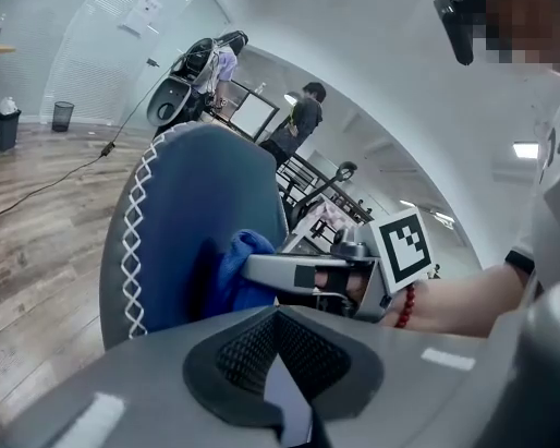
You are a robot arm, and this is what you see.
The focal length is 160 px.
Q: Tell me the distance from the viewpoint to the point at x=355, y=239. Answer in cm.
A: The depth is 16.0 cm.
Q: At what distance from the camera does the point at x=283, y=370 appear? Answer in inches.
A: It's 15.2 in away.
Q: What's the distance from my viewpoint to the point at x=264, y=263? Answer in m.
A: It's about 0.142 m away.
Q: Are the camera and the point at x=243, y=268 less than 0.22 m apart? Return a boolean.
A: True
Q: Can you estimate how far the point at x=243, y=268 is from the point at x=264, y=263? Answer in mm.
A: Around 22 mm.
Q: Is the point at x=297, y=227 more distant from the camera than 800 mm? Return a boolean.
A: True
